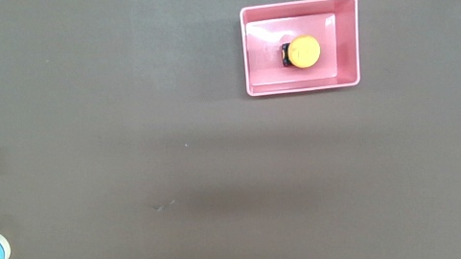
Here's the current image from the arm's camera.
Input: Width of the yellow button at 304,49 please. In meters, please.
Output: approx. 0.040 meters
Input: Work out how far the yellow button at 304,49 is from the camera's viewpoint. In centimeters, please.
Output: approx. 45.1 centimeters
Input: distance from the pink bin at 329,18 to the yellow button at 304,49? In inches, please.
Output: approx. 4.1 inches
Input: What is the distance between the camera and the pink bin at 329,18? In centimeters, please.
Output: approx. 51.7 centimeters
